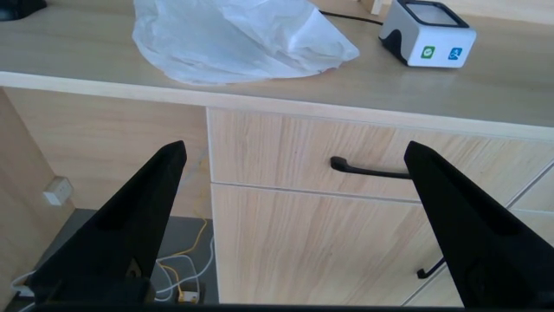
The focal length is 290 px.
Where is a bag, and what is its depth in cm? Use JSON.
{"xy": [235, 39], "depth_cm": 27.7}
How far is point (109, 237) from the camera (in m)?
0.075
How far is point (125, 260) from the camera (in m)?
0.077
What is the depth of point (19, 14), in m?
0.421
